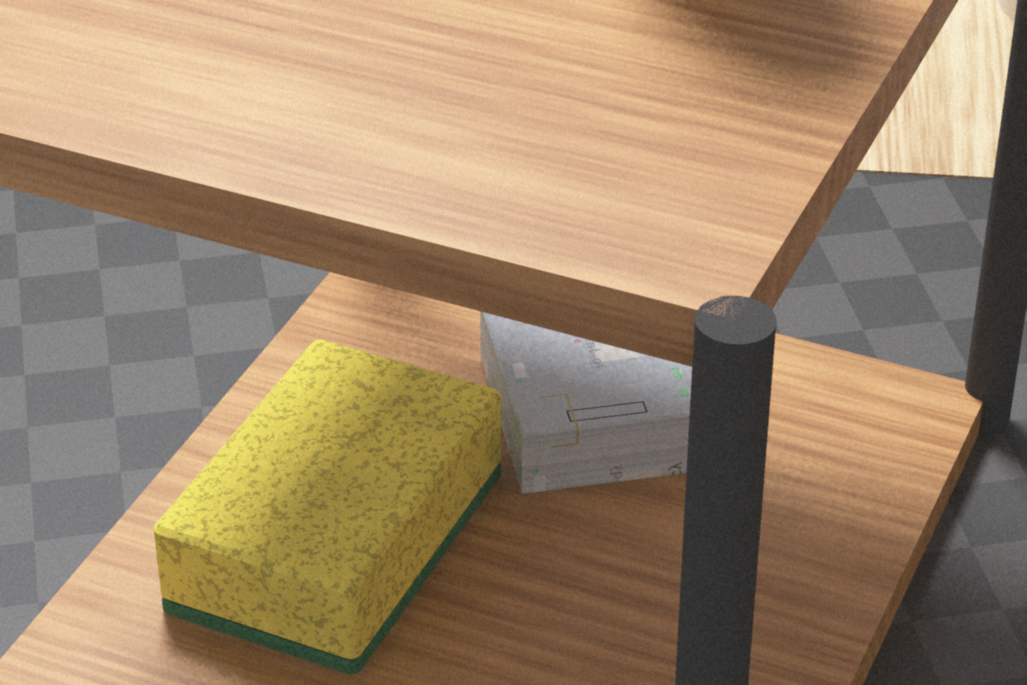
I need the actual distance from the sponge seen at 330,505 to the box seen at 584,407, not the on-screen one.
Answer: Roughly 108 millimetres.
For a two-finger grasp, how wide is the sponge seen at 330,505?
Answer: Roughly 82 millimetres.
Guess how far the sponge seen at 330,505 is from the lens.
Answer: Roughly 834 millimetres.
